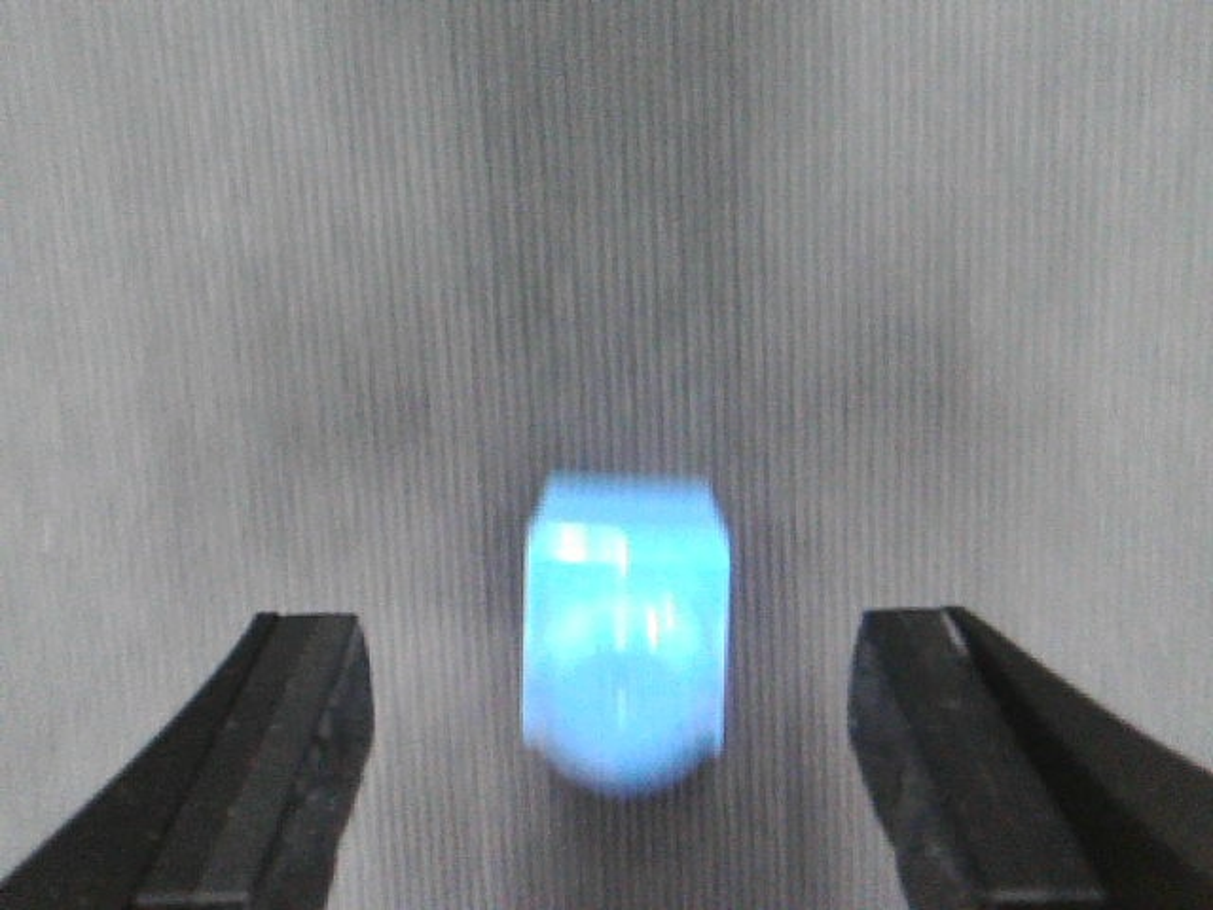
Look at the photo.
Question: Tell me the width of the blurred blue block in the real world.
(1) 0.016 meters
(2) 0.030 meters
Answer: (2) 0.030 meters

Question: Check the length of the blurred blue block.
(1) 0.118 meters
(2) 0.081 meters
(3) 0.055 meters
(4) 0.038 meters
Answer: (3) 0.055 meters

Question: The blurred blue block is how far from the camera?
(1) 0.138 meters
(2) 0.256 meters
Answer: (1) 0.138 meters

